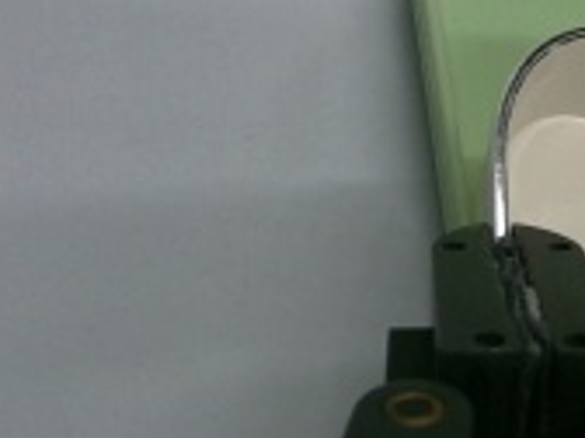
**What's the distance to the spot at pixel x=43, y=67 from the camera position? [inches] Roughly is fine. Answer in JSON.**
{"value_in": 6}

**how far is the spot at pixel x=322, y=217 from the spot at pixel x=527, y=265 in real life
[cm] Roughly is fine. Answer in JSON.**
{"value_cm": 5}

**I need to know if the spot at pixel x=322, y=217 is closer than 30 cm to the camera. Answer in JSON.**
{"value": true}

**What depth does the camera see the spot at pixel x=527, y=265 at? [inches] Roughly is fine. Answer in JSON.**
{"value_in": 4}

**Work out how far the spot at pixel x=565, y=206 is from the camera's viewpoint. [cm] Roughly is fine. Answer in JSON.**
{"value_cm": 16}

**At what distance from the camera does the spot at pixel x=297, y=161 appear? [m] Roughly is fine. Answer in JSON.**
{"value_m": 0.14}

